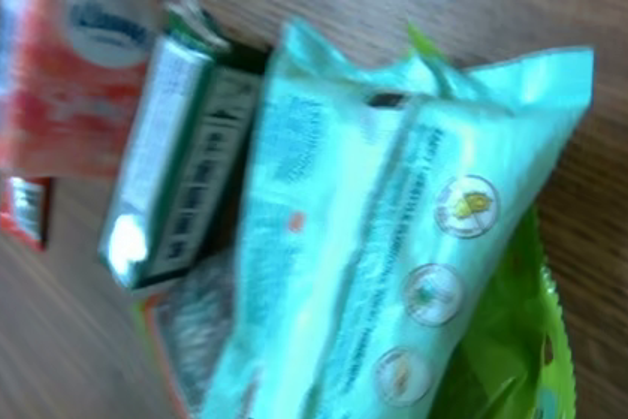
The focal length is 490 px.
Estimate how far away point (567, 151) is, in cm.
12.6
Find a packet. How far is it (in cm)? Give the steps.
Location: (202, 89)
Opposite edges: (131, 137), (240, 169)
Apparent span = sqrt((240 - 131)^2 + (169 - 137)^2) = 114 px
True span ≈ 3.8 cm
Depth = focal length * true span / apparent span = 490 * 3.8 / 114 = 16.3 cm
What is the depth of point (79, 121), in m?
0.180
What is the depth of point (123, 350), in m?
0.242
